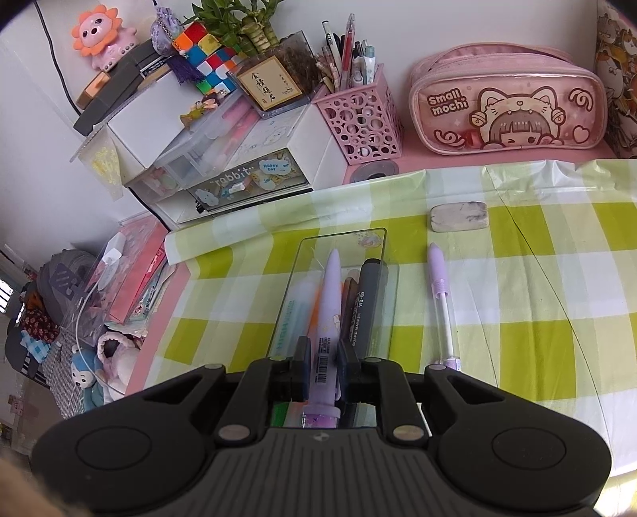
**Compare the depth of pixel (x=538, y=243) and pixel (x=288, y=240); which is closer to the camera?
A: pixel (x=538, y=243)
B: pixel (x=288, y=240)**
A: pixel (x=538, y=243)

**Could you estimate how far pixel (x=122, y=374) is from the camera?
A: 78.5 inches
B: 20.4 inches
C: 40.0 inches**
B: 20.4 inches

**I need to know if pixel (x=244, y=311) is closer than 5 inches to the camera.
A: No
B: Yes**
A: No

**depth of pixel (x=555, y=137)
A: 7.9 inches
B: 22.3 inches
C: 13.3 inches
D: 4.7 inches**
A: 7.9 inches

**What distance separates pixel (x=472, y=158) from the camera?
A: 10.3 inches
B: 21.0 inches**
A: 10.3 inches

**Can you tell how far pixel (x=263, y=158) is from the camera?
A: 9.8 inches
B: 6.3 inches**
A: 9.8 inches

